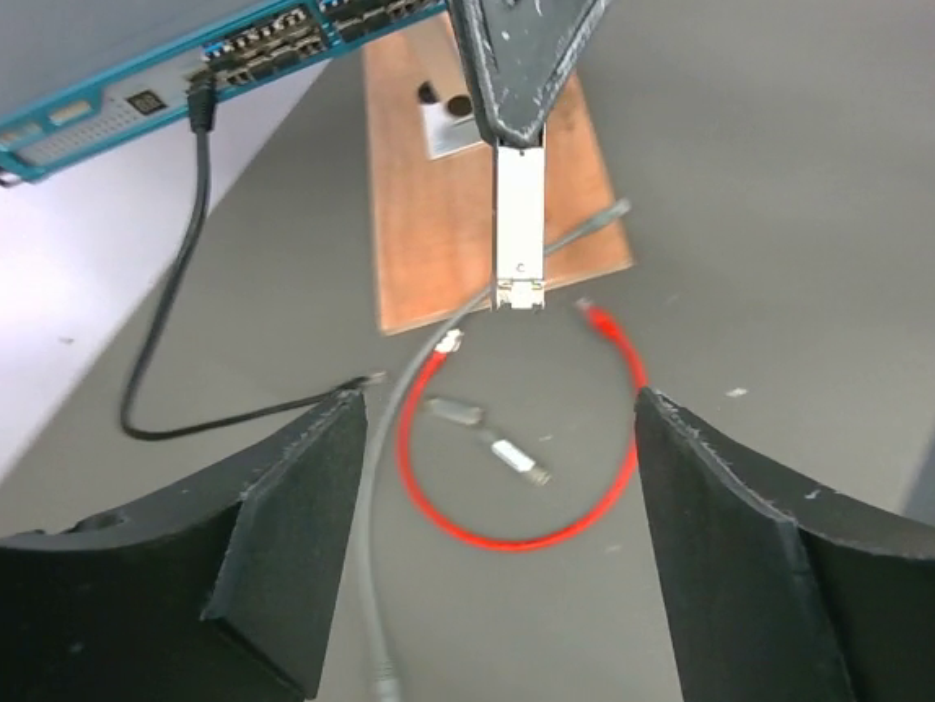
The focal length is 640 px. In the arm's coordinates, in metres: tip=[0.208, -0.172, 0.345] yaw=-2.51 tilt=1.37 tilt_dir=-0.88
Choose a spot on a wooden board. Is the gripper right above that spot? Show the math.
Wooden board: pixel (429, 241)
Where the gripper would land: (646, 574)
Error right in the image ≈ -0.163 m
Error up in the image ≈ 0.289 m
Image right, in the arm's axes = (cos(yaw), sin(yaw)) = (cos(-2.51), sin(-2.51)) = (-0.807, -0.590)
Image up, in the arm's axes = (-sin(yaw), cos(yaw)) = (0.590, -0.807)
Move = error right × image right + error up × image up = -0.163 × (-0.807, -0.590) + 0.289 × (0.590, -0.807) = (0.302, -0.137) m
Goal = tip + move = (0.208, -0.172) + (0.302, -0.137) = (0.510, -0.309) m
Length of the move = √(0.302² + (-0.137)²) = 0.332 m
Lined up (within 0.02 m)? 0.332 ≥ 0.02, so no
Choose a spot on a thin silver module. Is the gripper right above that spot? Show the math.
Thin silver module: pixel (520, 232)
Where the gripper would land: (646, 574)
Error right in the image ≈ 0.005 m (as if seen from straight overhead; perspective puts the point's pixel left of the landing spot)
Error up in the image ≈ 0.052 m
Image right, in the arm's axes = (cos(yaw), sin(yaw)) = (cos(-2.51), sin(-2.51)) = (-0.807, -0.590)
Image up, in the arm's axes = (-sin(yaw), cos(yaw)) = (0.590, -0.807)
Move = error right × image right + error up × image up = 0.005 × (-0.807, -0.590) + 0.052 × (0.590, -0.807) = (0.027, -0.045) m
Goal = tip + move = (0.208, -0.172) + (0.027, -0.045) = (0.235, -0.217) m
Length of the move = √(0.027² + (-0.045)²) = 0.052 m
Lined up (within 0.02 m)? 0.052 ≥ 0.02, so no
